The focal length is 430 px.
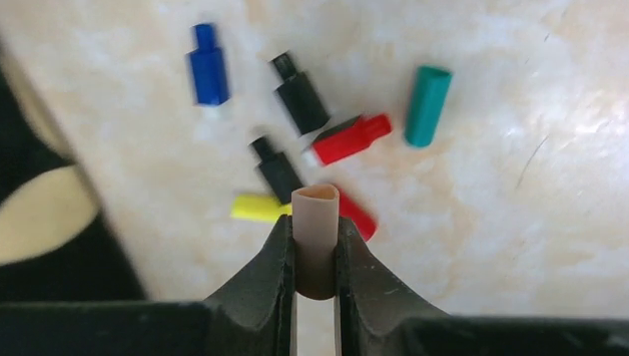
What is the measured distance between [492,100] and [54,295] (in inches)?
9.99

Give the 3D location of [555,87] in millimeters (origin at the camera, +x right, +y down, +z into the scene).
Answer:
(86, -32, 152)

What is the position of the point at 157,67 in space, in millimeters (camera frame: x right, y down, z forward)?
(-75, -53, 207)

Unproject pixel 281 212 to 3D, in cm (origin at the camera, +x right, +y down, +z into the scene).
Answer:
(-1.6, 1.7, 21.7)

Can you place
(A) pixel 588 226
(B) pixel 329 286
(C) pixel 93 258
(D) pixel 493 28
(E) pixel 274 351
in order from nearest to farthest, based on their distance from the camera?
(E) pixel 274 351
(B) pixel 329 286
(D) pixel 493 28
(A) pixel 588 226
(C) pixel 93 258

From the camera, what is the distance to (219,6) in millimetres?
180

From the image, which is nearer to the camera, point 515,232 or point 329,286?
point 329,286

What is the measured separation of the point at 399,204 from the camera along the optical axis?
20.0 cm

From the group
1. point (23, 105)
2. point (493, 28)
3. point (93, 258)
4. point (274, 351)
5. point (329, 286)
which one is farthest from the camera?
point (93, 258)

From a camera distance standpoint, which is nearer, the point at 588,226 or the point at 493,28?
the point at 493,28

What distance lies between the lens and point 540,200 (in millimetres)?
175

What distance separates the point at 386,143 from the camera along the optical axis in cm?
18.6

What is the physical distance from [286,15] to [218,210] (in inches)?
4.62

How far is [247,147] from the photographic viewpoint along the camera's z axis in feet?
0.70

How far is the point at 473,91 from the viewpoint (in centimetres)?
16.3

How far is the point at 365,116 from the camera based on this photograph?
0.18 m

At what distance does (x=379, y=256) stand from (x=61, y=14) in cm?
19.8

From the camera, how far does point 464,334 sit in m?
0.03

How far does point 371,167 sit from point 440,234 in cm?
4.5

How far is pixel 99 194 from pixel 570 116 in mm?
259

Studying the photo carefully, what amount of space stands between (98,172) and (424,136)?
198mm

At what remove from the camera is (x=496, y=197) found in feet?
0.60

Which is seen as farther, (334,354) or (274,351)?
(334,354)
